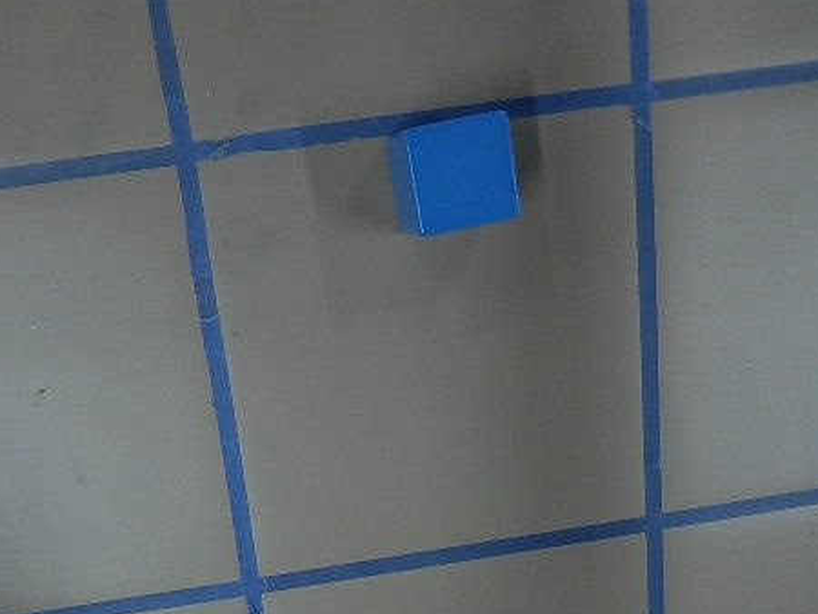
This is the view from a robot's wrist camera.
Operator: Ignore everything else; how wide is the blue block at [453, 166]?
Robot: It's about 5.7 cm across.
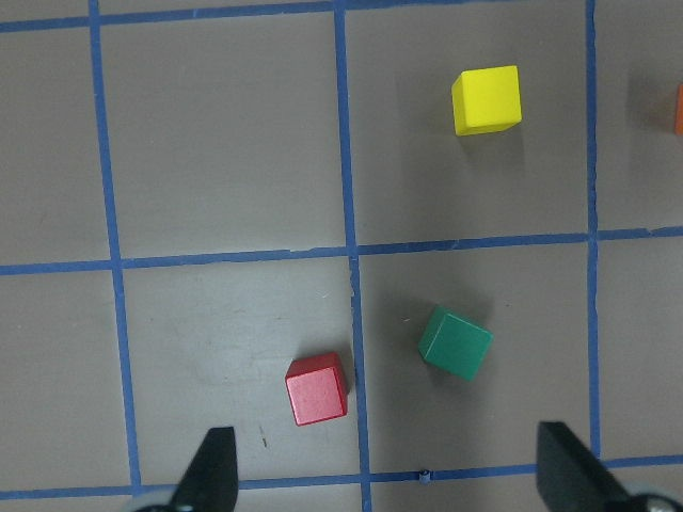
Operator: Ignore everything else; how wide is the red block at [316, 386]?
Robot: It's about 5.2 cm across.
